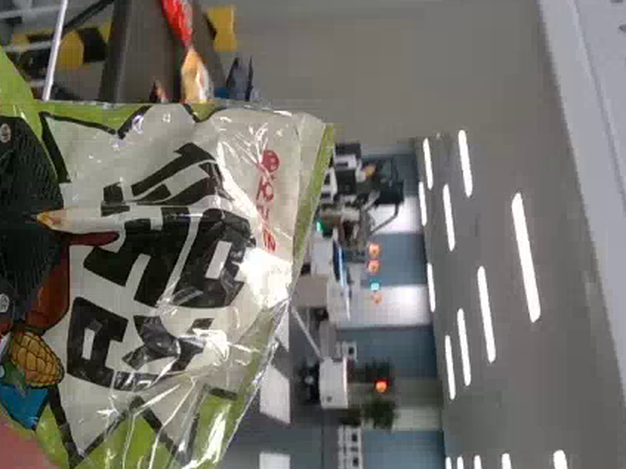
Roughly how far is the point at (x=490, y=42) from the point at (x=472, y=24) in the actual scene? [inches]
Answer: 4.3 inches.
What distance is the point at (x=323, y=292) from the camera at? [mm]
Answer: 7166 millimetres.
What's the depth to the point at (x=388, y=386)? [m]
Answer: 7.533 metres.
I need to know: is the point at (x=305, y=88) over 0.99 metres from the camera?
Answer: Yes.
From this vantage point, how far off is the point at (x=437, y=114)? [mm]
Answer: 2299 millimetres.
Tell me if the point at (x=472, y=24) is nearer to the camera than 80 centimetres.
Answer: No.
